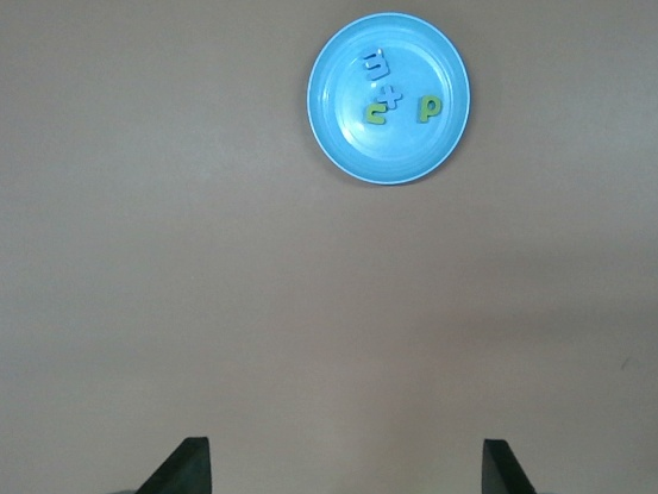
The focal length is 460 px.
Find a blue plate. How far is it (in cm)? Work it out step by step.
Location: (388, 86)
Edges: (307, 98), (469, 98)
Size in pixels = 469 - 307 = 162 px
Physical size ≈ 19.9 cm
Depth = focal length * physical size / size in pixels = 460 * 19.9 / 162 = 56.5 cm
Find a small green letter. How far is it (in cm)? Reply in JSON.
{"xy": [431, 107], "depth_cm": 58.0}
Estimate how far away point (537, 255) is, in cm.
62.2
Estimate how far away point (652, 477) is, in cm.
68.4
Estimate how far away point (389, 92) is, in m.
0.579
